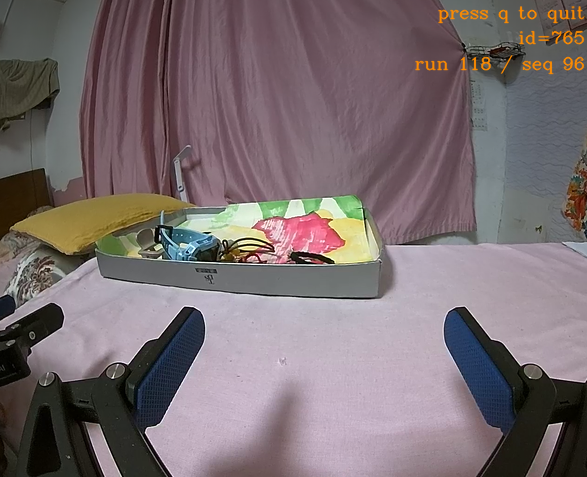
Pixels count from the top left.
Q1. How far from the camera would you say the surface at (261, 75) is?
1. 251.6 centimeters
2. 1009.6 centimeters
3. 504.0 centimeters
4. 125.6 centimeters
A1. 4

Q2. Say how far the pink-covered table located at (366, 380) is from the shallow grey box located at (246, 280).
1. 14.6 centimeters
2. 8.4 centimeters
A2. 1

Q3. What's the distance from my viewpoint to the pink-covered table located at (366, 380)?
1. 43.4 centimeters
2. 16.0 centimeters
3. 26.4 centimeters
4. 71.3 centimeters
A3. 2

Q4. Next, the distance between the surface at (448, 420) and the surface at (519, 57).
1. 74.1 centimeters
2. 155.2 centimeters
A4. 2

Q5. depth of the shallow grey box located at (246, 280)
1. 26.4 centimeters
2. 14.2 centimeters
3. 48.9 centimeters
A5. 1

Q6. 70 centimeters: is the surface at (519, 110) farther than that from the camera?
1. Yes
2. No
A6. 1

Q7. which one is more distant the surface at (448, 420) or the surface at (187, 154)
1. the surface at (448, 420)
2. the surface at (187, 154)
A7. 2

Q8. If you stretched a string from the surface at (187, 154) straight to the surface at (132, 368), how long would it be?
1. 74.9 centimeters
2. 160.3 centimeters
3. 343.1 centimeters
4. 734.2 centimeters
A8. 2

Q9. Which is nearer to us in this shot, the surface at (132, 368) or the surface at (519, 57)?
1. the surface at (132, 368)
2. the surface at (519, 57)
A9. 1

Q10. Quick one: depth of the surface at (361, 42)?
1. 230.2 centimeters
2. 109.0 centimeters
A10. 2

